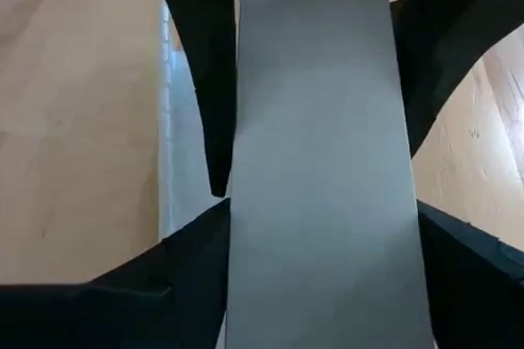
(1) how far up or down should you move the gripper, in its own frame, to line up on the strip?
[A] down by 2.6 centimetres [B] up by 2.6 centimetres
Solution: B
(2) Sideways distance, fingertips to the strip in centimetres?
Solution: Left by 0.5 centimetres.
